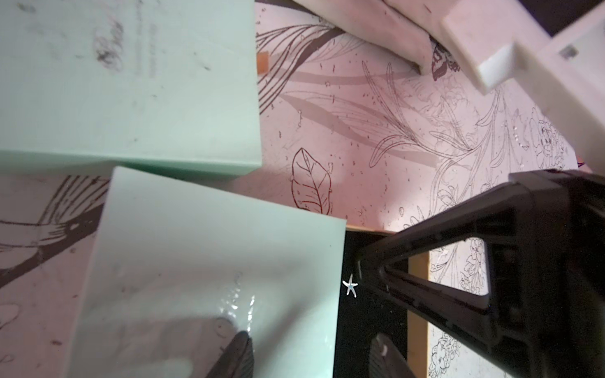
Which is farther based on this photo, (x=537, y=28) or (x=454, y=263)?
(x=454, y=263)

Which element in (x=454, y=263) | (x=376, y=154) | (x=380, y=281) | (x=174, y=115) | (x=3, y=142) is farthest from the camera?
(x=454, y=263)

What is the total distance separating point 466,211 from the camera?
0.111m

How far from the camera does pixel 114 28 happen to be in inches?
3.48

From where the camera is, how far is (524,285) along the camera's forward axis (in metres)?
0.095

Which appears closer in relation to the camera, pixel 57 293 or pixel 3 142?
pixel 3 142

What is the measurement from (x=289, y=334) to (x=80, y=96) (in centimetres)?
10.1

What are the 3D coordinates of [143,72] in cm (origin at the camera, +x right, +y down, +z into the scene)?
(-5.1, -3.5, 9.2)

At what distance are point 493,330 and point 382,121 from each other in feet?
0.459

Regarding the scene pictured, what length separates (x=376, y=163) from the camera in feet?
0.643

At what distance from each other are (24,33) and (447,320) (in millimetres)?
177

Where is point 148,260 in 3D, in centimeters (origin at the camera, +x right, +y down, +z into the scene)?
(-4.7, 2.0, 8.6)

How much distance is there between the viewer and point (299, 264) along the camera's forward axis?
113mm

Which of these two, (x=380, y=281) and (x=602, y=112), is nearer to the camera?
(x=602, y=112)

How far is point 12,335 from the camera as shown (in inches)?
3.71

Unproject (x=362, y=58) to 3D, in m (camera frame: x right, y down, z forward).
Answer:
(0.044, -0.089, 0.200)

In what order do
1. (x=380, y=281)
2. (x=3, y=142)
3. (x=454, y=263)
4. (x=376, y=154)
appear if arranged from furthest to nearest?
(x=454, y=263) > (x=376, y=154) > (x=380, y=281) > (x=3, y=142)

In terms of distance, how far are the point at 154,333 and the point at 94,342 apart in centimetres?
1.4

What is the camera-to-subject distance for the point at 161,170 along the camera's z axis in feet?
0.322

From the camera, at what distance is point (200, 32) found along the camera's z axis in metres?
0.102

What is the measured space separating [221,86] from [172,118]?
21 millimetres

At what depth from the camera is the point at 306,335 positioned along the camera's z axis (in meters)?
0.112

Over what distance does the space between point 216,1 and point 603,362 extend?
160 mm
